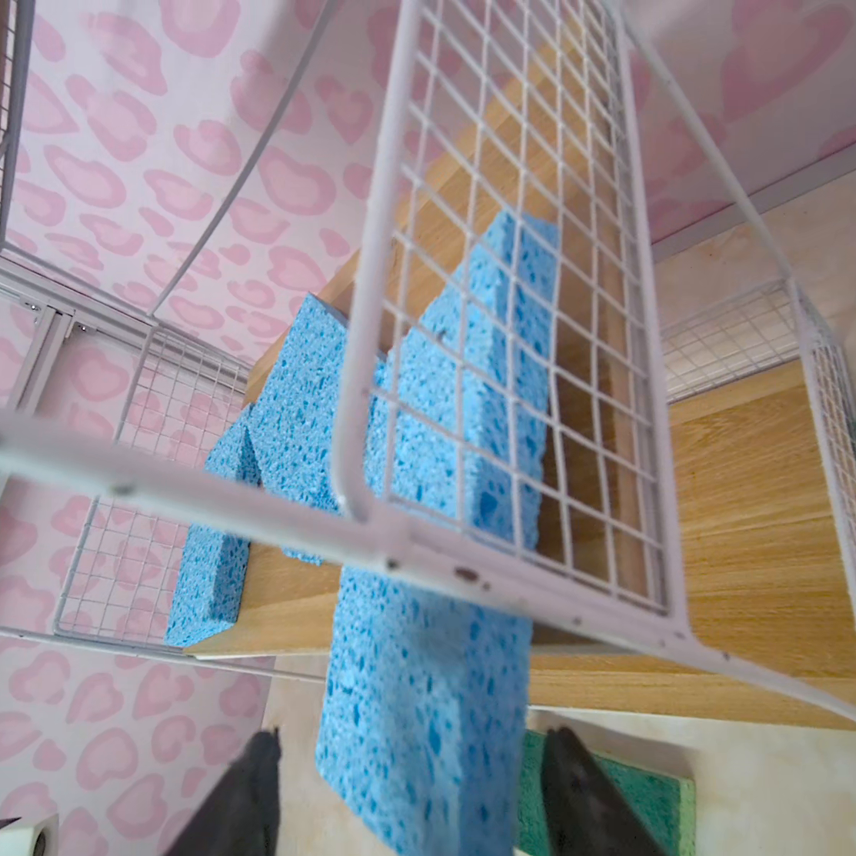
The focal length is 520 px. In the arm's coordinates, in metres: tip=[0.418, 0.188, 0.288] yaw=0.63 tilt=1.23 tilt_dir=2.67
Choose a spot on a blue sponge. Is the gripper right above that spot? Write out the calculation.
Blue sponge: pixel (419, 751)
Where the gripper would land: (413, 758)
Error right in the image ~ 0.003 m
Error up in the image ~ 0.000 m
Image right, in the arm's axes = (cos(yaw), sin(yaw)) = (cos(0.63), sin(0.63)) = (0.808, 0.589)
Image up, in the arm's axes = (-sin(yaw), cos(yaw)) = (-0.589, 0.808)
Move = error right * image right + error up * image up = 0.003 * (0.808, 0.589) + 0.000 * (-0.589, 0.808) = (0.002, 0.002) m
Target = tip + move = (0.418, 0.188) + (0.002, 0.002) = (0.420, 0.190) m
Distance to move = sqrt(0.002**2 + 0.002**2) = 0.003 m
Lined up (within 0.02 m)? 0.003 < 0.02, so yes
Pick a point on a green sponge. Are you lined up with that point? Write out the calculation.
Green sponge: pixel (660, 796)
Where the gripper would land: (413, 758)
Error right in the image ~ -0.094 m (measured in the arm's xy plane; from this camera angle, the point appears right of the landing spot)
Error up in the image ~ -0.006 m
Image right, in the arm's axes = (cos(yaw), sin(yaw)) = (cos(0.63), sin(0.63)) = (0.808, 0.589)
Image up, in the arm's axes = (-sin(yaw), cos(yaw)) = (-0.589, 0.808)
Move = error right * image right + error up * image up = -0.094 * (0.808, 0.589) + (-0.006) * (-0.589, 0.808) = (-0.072, -0.060) m
Target = tip + move = (0.418, 0.188) + (-0.072, -0.060) = (0.346, 0.128) m
Distance to move = sqrt((-0.072)**2 + (-0.060)**2) = 0.094 m
Lined up (within 0.02 m)? 0.094 >= 0.02, so no
